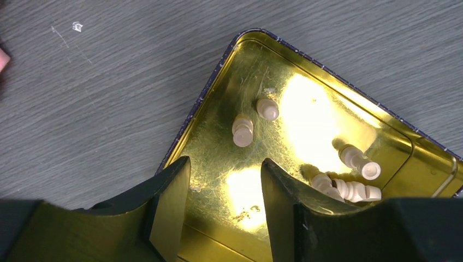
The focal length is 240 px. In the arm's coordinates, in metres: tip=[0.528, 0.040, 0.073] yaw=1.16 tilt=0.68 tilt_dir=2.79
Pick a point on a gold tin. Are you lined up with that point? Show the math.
Gold tin: pixel (332, 117)
Spot straight below the gripper: (227, 143)
Gap right in the picture ≈ 0.084 m
Gap up in the picture ≈ 0.022 m
Picture right, in the arm's axes = (cos(yaw), sin(yaw)) = (cos(1.16), sin(1.16)) = (0.399, 0.917)
Picture up, in the arm's axes = (-sin(yaw), cos(yaw)) = (-0.917, 0.399)
Move = gap right · picture right + gap up · picture up = 0.084 · (0.399, 0.917) + 0.022 · (-0.917, 0.399) = (0.013, 0.086) m
New position = tip + move = (0.528, 0.040) + (0.013, 0.086) = (0.541, 0.126) m
Length of the move = √(0.013² + 0.086²) = 0.087 m
Lined up (within 0.02 m)? 0.087 ≥ 0.02, so no
